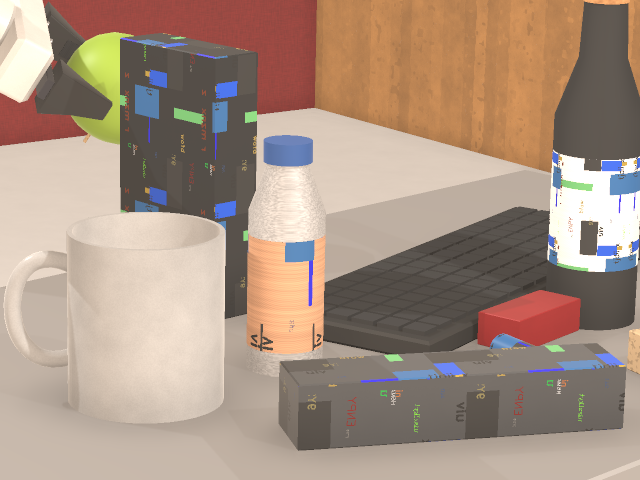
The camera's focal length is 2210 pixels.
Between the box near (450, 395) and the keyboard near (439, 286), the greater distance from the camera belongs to the keyboard.
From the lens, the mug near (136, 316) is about 124 centimeters away.
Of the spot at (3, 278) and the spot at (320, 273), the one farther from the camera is the spot at (3, 278).
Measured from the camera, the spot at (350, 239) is 168 centimeters away.
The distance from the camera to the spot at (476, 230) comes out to 164 centimeters.
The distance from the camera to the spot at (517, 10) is 493 centimeters.
